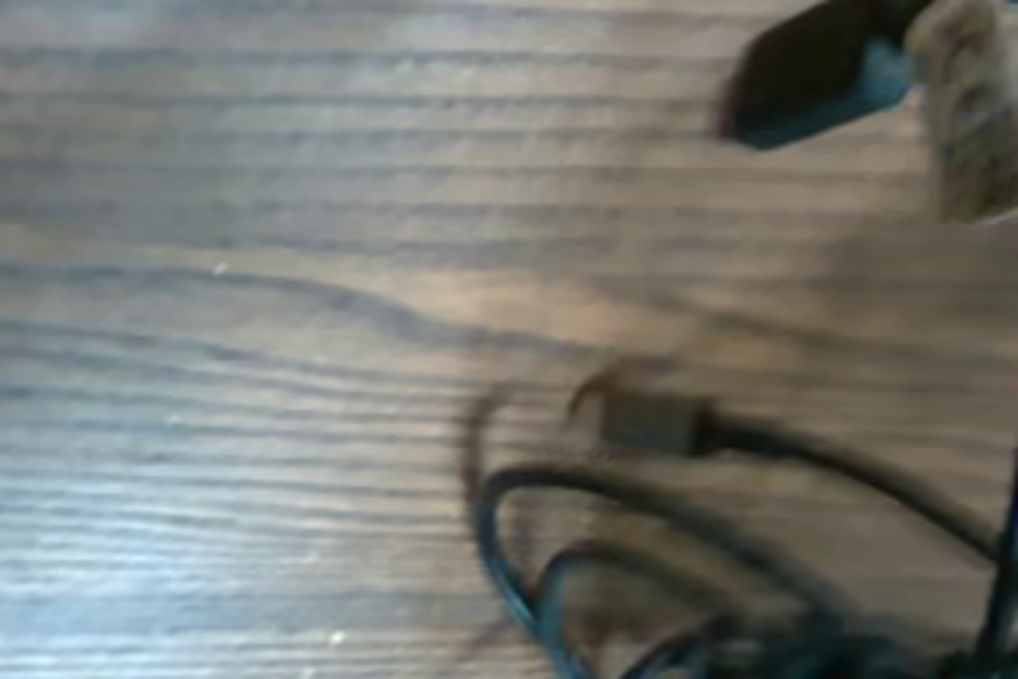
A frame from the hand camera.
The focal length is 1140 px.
**Question:** How about the small connector @ (820,78), does it exceed 4 centimeters across? Return a boolean.
**Answer:** false

**Question:** What would a ruler say the small connector @ (820,78) is, lengthwise in cm? Roughly is fine. Number only.
**Answer:** 4

**Question:** Depth estimate for the small connector @ (820,78), please. Use cm. Roughly is fine. Number only.
**Answer:** 21

